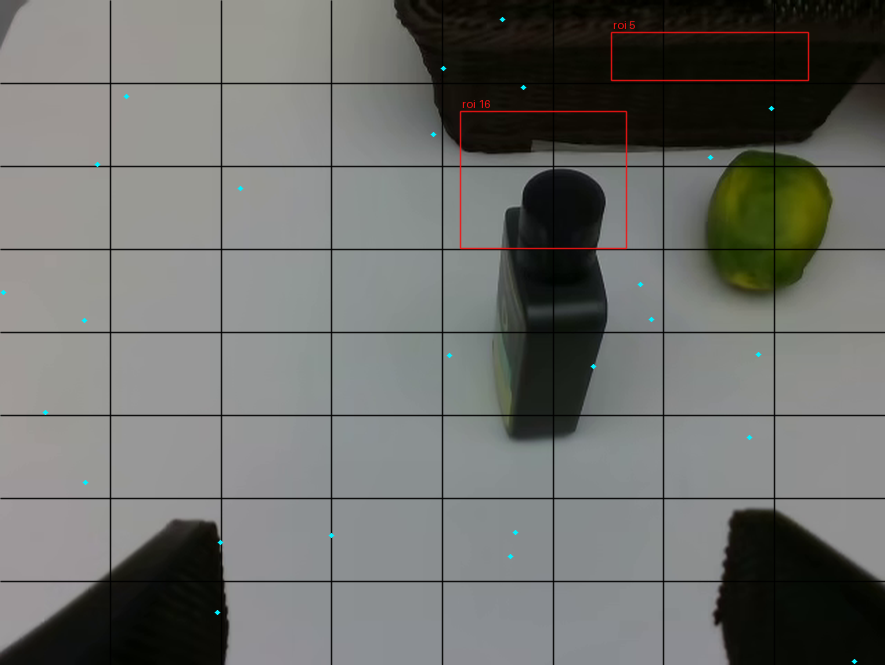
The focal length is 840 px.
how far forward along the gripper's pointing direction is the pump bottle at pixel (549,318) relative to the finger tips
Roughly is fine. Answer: 21 centimeters
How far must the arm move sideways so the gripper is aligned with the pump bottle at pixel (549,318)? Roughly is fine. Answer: 4 centimeters to the right
